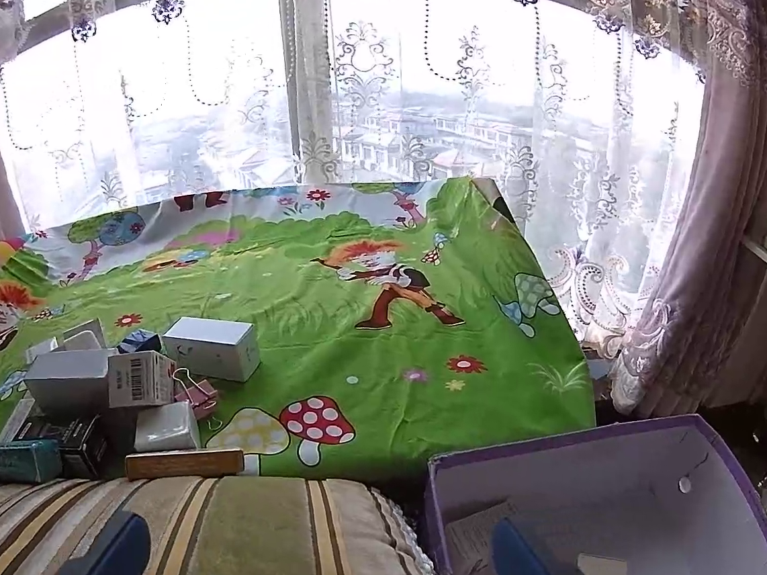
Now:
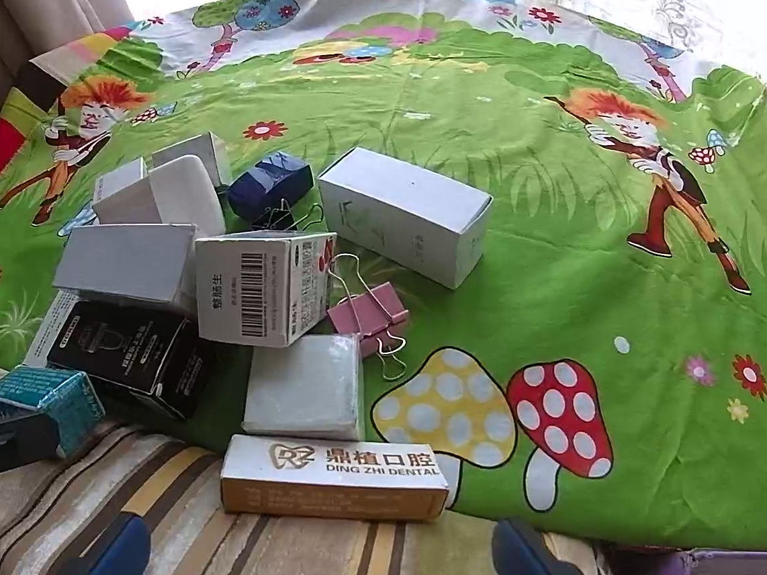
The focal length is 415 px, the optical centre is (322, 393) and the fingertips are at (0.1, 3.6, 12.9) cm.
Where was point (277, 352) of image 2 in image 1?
[150, 414]
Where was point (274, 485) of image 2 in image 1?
[154, 459]
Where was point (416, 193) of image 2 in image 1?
[217, 331]
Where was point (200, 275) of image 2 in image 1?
[111, 372]
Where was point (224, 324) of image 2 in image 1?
[123, 395]
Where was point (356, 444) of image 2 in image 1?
[196, 449]
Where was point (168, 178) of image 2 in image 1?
[77, 345]
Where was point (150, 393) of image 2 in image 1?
[79, 450]
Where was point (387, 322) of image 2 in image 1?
[207, 397]
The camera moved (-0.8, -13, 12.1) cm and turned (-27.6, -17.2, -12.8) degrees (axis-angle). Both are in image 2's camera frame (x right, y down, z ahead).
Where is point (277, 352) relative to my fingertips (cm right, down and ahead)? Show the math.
In image 1: (150, 414)
Lens distortion: small
With the camera's turn undone = (150, 414) rotated by (27.6, 17.2, 12.8) degrees = (296, 181)
Disparity in y = 181 − 352 = -171 px
Pixels from centre = 181 − 393 = -212 px
Depth = (focal length × move down − pixels from centre × move ahead) / disparity = (415 × (-13) − (-212) × 12.1) / (-171) = (-5395 − (-2565.2)) / (-171) = -2829.8 / (-171) = 16.5 cm
Right of the camera = (x − centre x) × depth / focal length = (277 − 322) × 16.5 / 415 = -1.8 cm
Down from the camera = (y − centre y) × depth / focal length = (352 − 393) × 16.5 / 415 = -1.6 cm
Offset = (right, down, depth) − fingertips = (-1.8, -1.6, 16.5) − (0.1, 3.6, 12.9) = (-1.9, -5.2, 3.6) cm
Would closing now pinch that exact spot? no
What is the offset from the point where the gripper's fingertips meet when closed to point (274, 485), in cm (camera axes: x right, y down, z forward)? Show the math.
In image 1: (154, 459)
Lens distortion: small
With the camera's turn undone = (154, 459) rotated by (27.6, 17.2, 12.8) degrees = (295, 231)
Disparity in y = 231 − 485 = -254 px
Pixels from centre = 231 − 393 = -162 px
Depth = (focal length × move down − pixels from centre × move ahead) / disparity = (415 × (-13) − (-162) × 12.1) / (-254) = (-5395 − (-1960.2)) / (-254) = -3434.8 / (-254) = 13.5 cm
Right of the camera = (x − centre x) × depth / focal length = (274 − 322) × 13.5 / 415 = -1.6 cm
Down from the camera = (y − centre y) × depth / focal length = (485 − 393) × 13.5 / 415 = 3.0 cm
Offset = (right, down, depth) − fingertips = (-1.6, 3.0, 13.5) − (0.1, 3.6, 12.9) = (-1.7, -0.6, 0.6) cm
Would closing now pinch that exact spot? maybe
